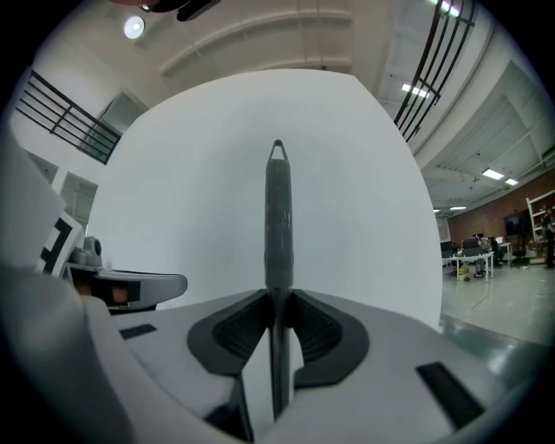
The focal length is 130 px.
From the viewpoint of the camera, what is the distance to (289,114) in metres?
0.342

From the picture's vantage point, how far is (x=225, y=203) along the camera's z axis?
308 millimetres

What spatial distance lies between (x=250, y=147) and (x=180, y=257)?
365 mm

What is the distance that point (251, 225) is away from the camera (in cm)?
28.8

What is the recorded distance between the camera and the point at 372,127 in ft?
0.991

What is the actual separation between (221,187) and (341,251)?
12.83 inches

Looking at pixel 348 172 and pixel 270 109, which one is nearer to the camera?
pixel 348 172

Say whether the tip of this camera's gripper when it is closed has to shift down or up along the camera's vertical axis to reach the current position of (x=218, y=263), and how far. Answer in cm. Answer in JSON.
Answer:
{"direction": "down", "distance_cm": 3.9}

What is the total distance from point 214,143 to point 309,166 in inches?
12.38

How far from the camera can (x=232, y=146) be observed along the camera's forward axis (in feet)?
1.120

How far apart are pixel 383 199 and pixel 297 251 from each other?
0.776 ft

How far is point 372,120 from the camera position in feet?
1.008

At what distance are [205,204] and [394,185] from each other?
1.614 ft

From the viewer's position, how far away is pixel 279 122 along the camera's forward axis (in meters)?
0.338

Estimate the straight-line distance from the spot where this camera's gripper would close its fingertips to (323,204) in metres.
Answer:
0.217

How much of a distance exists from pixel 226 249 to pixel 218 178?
7.67 inches

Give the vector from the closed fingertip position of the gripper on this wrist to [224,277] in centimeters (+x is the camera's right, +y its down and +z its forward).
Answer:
(-12.6, 7.2, 16.9)

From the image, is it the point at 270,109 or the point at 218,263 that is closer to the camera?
the point at 218,263

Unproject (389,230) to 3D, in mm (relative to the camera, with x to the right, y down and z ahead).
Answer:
(245, 14, 246)

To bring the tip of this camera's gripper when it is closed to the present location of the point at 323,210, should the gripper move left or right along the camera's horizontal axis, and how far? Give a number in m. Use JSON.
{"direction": "right", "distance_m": 0.098}

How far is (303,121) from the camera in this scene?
32.8cm

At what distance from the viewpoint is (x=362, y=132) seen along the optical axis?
301mm

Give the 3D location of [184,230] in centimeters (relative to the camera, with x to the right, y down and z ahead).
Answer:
(-27.3, 1.7, 31.7)

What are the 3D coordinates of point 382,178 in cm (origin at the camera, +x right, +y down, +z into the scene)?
(25.2, -11.4, 26.7)
